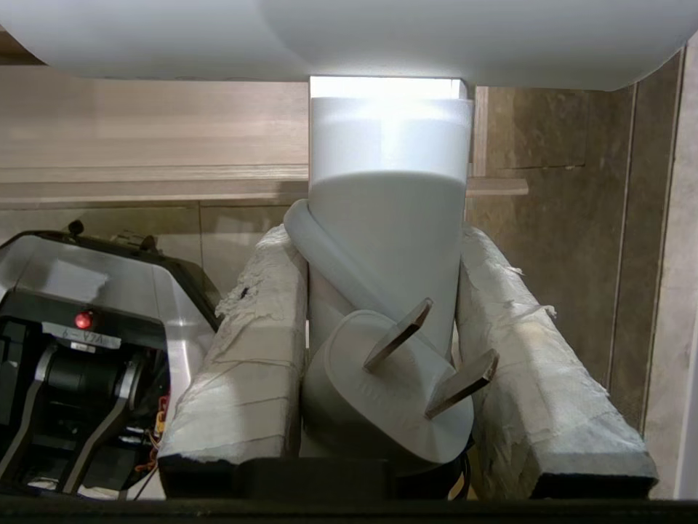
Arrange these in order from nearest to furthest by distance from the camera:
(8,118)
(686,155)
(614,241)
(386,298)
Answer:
(386,298), (686,155), (614,241), (8,118)

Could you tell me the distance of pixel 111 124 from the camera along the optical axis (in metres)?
0.68

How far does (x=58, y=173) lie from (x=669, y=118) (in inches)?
30.40

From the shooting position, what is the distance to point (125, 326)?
76.4 cm

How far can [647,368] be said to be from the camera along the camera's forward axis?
0.47 meters

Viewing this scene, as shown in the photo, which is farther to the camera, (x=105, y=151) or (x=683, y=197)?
(x=105, y=151)

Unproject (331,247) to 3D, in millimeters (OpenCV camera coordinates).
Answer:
(-4, -3, 107)

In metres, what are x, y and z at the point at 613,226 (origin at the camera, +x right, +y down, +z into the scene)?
(0.286, -0.038, 0.516)

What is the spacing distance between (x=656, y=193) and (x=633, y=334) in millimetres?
145

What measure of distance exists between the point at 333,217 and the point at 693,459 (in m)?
0.54

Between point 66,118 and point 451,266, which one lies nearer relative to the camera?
point 451,266

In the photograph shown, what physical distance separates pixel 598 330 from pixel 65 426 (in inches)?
34.08

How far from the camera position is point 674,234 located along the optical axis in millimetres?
444

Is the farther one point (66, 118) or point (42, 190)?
point (66, 118)

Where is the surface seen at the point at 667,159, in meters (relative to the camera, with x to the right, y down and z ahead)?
(0.293, -0.094, 0.437)

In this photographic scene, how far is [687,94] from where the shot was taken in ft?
1.39

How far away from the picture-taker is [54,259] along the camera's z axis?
2.410ft

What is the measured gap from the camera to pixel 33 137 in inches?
26.59

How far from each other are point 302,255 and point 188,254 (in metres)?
0.92

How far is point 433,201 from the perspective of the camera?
10.6 centimetres

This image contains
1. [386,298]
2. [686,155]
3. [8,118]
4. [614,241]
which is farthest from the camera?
[8,118]

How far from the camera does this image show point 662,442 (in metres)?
0.48

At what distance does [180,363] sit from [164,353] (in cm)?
4.4
